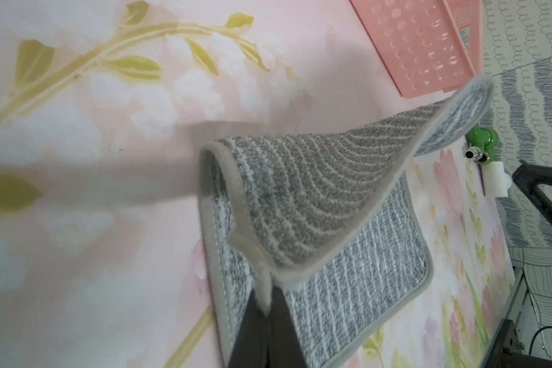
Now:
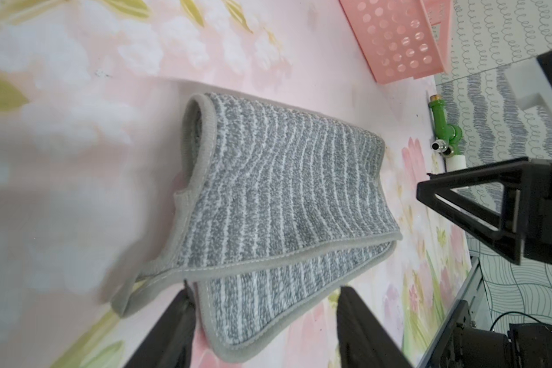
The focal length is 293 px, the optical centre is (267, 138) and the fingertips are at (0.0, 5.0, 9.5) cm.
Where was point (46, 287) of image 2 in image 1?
out of view
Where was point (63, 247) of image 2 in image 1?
[84, 343]
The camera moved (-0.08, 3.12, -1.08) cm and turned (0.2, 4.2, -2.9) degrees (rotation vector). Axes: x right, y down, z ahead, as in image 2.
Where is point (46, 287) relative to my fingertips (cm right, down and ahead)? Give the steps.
Same point in image 1: out of view, so can't triangulate
Depth by eye ~ 11.5 cm
Right of the camera ~ -8.7 cm
Down from the camera ~ 5.5 cm
From the fingertips = (right, down, depth) - fingertips = (-8.7, 5.5, 11.5) - (0.0, 5.0, 9.5) = (-8.7, 0.5, 2.0) cm
Would the fingertips close on that exact spot? no
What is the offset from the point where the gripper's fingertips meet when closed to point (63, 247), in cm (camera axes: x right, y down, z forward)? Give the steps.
Same point in image 1: (84, 343)
Lens distortion: small
Corrected for the turn = (84, 343) rotated by (-0.2, -4.2, 2.9) degrees = (41, 345)
Parallax in y = 345 - 247 = 98 px
Pixels from centre = 345 - 138 = 207 px
Depth = (focal length * move down - pixels from centre * move ahead) / parallax = (293 * 3.12 - 207 * (-1.08)) / 98 = (914.16 - (-223.56)) / 98 = 1137.72 / 98 = 11.6 cm
Right of the camera ~ -8.1 cm
Down from the camera ~ 4.0 cm
From the fingertips = (right, down, depth) - fingertips = (-8.1, 4.0, 11.6) - (0.0, 5.0, 9.5) = (-8.1, -1.0, 2.1) cm
Would the fingertips close on that exact spot? no
